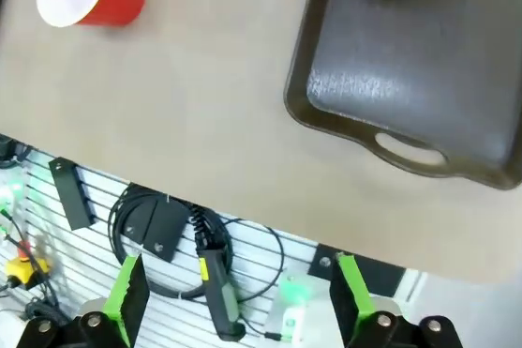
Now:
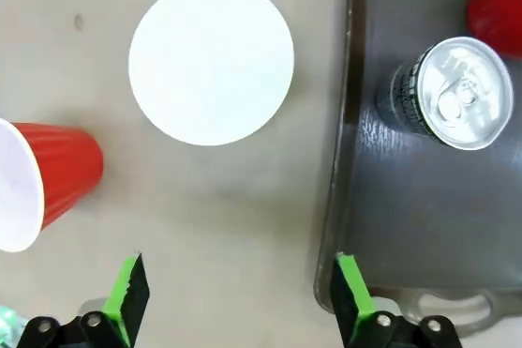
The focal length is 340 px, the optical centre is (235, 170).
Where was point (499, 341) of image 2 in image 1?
[463, 221]
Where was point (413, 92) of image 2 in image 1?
out of view
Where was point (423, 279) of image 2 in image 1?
[380, 118]
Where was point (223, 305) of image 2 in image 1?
[211, 120]
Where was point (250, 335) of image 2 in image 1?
[229, 153]
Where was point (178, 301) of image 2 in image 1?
[176, 116]
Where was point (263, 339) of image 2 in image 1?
[240, 158]
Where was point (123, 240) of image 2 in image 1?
[144, 62]
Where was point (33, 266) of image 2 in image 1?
[61, 93]
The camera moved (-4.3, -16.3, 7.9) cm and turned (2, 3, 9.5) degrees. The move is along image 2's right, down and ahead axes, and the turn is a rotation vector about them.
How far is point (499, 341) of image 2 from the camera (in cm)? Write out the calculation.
Same point in image 1: (463, 221)
Lens distortion: too large to triangulate
Estimated depth ≈ 26.0 cm
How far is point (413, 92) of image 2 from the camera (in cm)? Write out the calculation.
Same point in image 1: out of view, so can't triangulate
Estimated depth ≈ 13.6 cm
